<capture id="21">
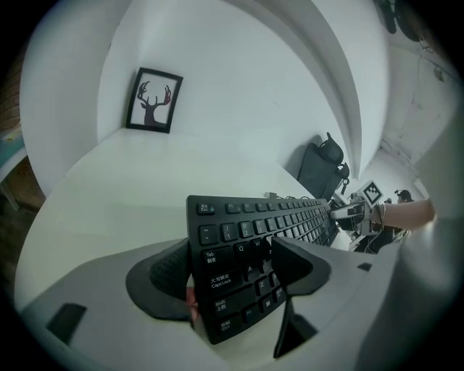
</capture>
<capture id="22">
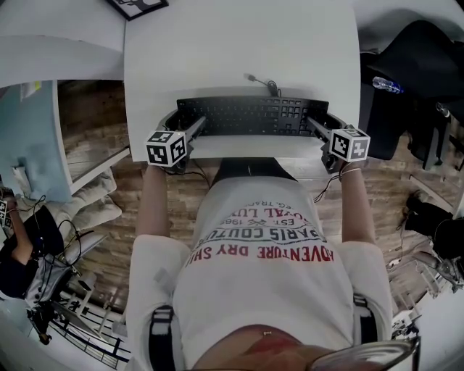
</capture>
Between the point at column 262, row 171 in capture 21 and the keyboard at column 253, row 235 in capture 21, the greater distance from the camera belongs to the point at column 262, row 171 in capture 21.
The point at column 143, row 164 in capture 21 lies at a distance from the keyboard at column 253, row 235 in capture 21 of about 0.227 m.
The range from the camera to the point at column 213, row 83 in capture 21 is 0.307 m.
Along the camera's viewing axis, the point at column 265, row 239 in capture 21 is 0.108 m out.
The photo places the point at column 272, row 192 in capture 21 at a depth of 0.327 m.
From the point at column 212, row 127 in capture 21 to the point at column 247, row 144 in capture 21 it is 0.198 m.
